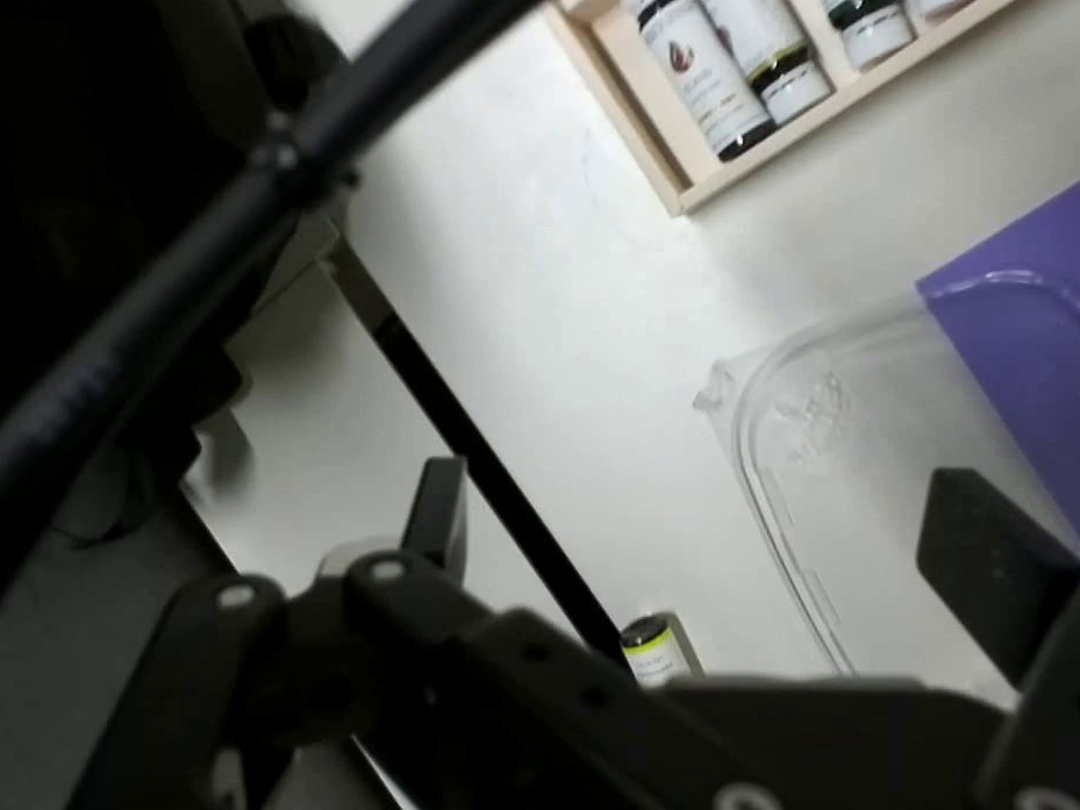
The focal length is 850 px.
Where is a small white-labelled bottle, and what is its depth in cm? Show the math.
Pixel: (671, 12)
Edge pixels: (667, 76), (720, 43)
Span in pixels = sqrt((720 - 667)**2 + (76 - 43)**2) = 62 px
Physical span ~ 2.2 cm
Distance = focal length * physical span / span in pixels = 850 * 2.2 / 62 = 30.2 cm
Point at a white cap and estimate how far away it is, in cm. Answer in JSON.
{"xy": [878, 35], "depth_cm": 30.0}
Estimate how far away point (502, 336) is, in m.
0.389
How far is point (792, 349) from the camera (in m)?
0.348
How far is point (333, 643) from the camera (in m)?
0.111
